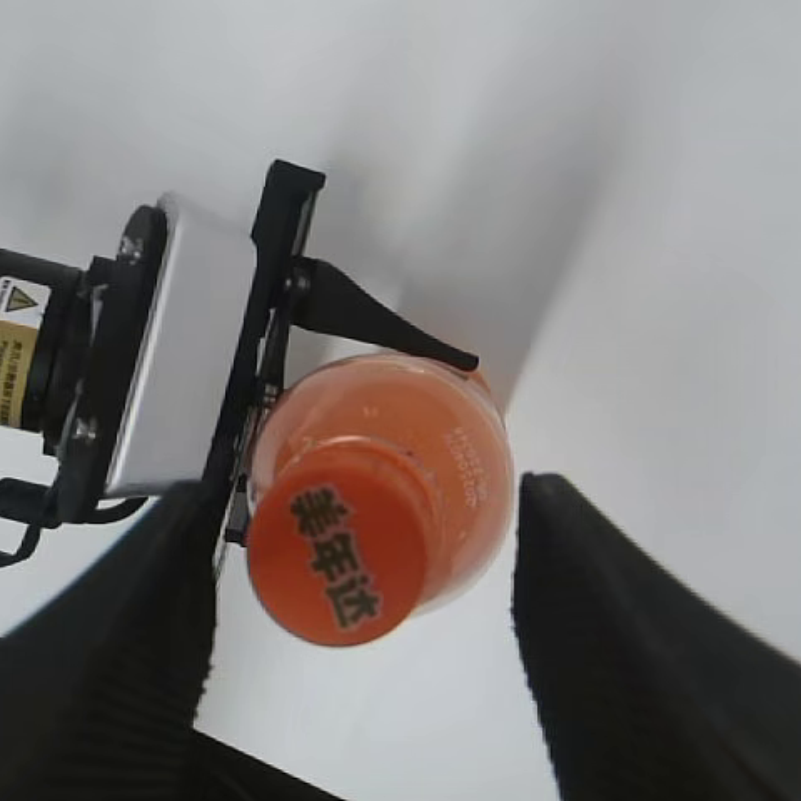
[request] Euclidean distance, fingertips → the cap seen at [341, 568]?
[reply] It measures 0.3 inches.
